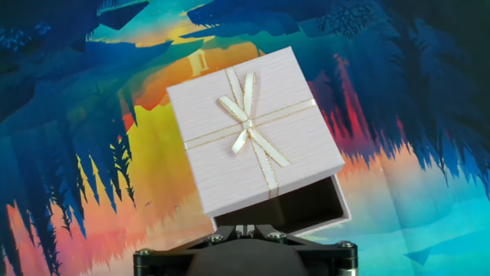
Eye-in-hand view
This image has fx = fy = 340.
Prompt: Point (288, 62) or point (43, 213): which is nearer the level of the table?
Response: It's point (43, 213).

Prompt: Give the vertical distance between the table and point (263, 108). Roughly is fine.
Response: Its height is 7 centimetres.

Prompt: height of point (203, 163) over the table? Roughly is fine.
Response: It's 8 centimetres up.

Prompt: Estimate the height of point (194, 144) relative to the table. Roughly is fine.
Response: Its height is 8 centimetres.

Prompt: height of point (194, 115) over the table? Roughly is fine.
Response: It's 7 centimetres up.

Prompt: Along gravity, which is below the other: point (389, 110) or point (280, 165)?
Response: Point (389, 110) is lower.

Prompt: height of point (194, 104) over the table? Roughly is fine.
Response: Its height is 6 centimetres.

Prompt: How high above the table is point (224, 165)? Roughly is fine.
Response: It's 9 centimetres up.

